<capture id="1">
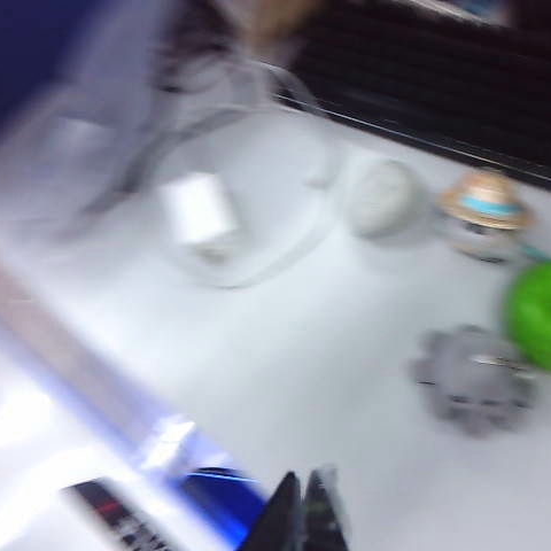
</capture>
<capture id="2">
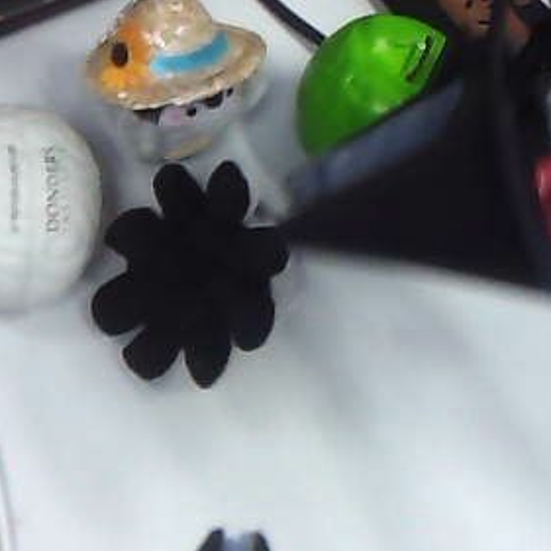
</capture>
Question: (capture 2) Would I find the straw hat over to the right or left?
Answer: left

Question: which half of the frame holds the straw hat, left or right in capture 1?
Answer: right

